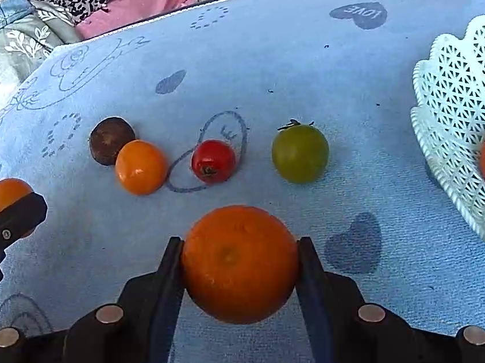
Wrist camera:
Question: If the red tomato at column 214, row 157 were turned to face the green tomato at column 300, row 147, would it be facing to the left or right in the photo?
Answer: right

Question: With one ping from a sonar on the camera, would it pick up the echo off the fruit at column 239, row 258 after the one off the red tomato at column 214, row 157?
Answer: no

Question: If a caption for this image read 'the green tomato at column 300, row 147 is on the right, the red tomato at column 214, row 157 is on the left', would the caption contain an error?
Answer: no

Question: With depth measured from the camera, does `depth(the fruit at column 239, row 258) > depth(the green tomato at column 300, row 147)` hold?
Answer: no

